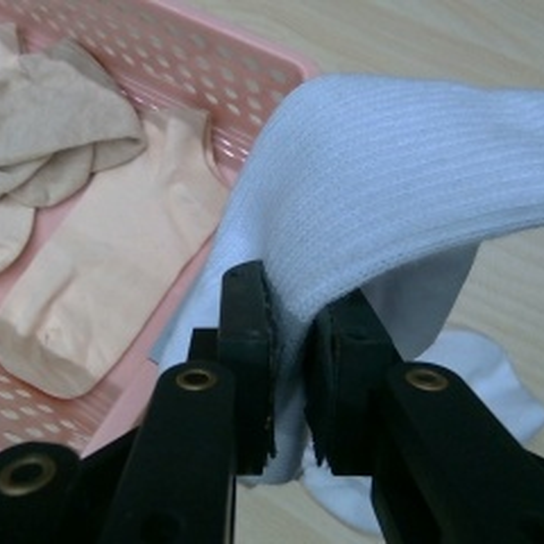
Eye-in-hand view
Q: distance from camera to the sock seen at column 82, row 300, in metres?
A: Its depth is about 0.282 metres.
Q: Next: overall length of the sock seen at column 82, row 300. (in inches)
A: My estimate is 6.8 inches.
